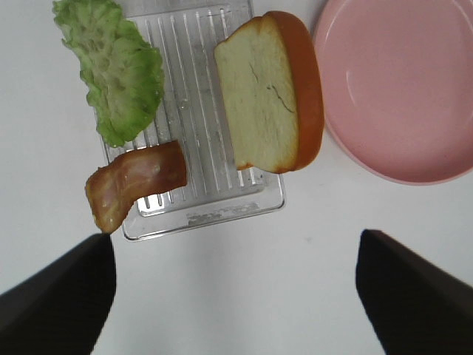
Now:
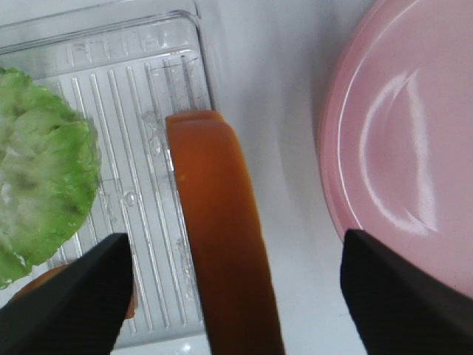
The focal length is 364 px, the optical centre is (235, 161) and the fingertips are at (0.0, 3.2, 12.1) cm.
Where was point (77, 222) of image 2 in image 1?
[148, 118]
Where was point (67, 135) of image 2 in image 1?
[144, 57]
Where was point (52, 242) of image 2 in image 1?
[134, 128]
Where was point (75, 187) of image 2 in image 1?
[148, 93]
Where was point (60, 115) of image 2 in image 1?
[139, 42]
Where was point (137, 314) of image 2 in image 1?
[187, 184]
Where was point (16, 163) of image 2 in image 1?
[114, 70]
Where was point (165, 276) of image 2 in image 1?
[206, 158]
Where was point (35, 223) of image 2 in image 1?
[125, 114]
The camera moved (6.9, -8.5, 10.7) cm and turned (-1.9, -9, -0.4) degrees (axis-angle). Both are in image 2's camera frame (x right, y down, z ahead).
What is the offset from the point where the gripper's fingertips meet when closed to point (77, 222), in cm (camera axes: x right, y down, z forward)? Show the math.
In image 1: (148, 118)
Lens distortion: small
Without the rotation = (148, 118) rotated by (1.9, 9, 0.4) degrees = (207, 106)
Shift in x = 207 - 77 = 130 px
Pixels from centre = 207 - 235 = -28 px
Depth = (focal length * move right - pixels from centre * move ahead) / shift = (364 * 6.9 - (-28) * 10.7) / 130 = (2511.6 - (-299.6)) / 130 = 2811.2 / 130 = 21.6 cm
Right of the camera = (x - centre x) * depth / focal length = (77 - 235) * 21.6 / 364 = -9.4 cm
Down from the camera = (y - centre y) * depth / focal length = (222 - 161) * 21.6 / 364 = 3.6 cm
From the fingertips = (right, down, depth) - fingertips = (-9.4, 3.6, 21.6) - (0.0, 3.2, 12.1) = (-9.4, 0.4, 9.5) cm
Between the fingers? no
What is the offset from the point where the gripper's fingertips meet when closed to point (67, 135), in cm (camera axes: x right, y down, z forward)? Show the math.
In image 1: (144, 57)
Lens distortion: small
Without the rotation = (144, 57) rotated by (1.9, 9, 0.4) degrees = (203, 46)
Shift in x = 203 - 67 = 136 px
Pixels from centre = 203 - 235 = -32 px
Depth = (focal length * move right - pixels from centre * move ahead) / shift = (364 * 6.9 - (-32) * 10.7) / 136 = (2511.6 - (-342.4)) / 136 = 2854 / 136 = 21.0 cm
Right of the camera = (x - centre x) * depth / focal length = (67 - 235) * 21.0 / 364 = -9.7 cm
Down from the camera = (y - centre y) * depth / focal length = (135 - 161) * 21.0 / 364 = -1.5 cm
From the fingertips = (right, down, depth) - fingertips = (-9.7, -1.5, 21.0) - (0.0, 3.2, 12.1) = (-9.7, -4.7, 8.9) cm
Between the fingers? no
